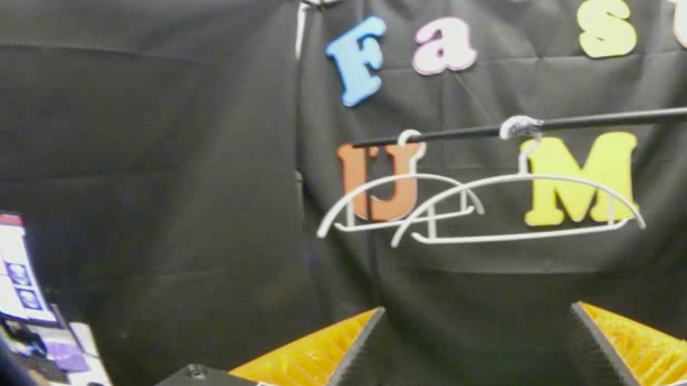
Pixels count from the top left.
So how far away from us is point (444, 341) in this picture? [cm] ~102.3 centimetres.
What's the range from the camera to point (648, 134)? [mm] ~656 millimetres.
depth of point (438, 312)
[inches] ~39.9 inches.
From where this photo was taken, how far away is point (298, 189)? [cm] ~122.4 centimetres.
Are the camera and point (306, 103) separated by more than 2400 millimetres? No.
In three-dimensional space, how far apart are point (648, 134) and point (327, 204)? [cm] ~98.4 centimetres.
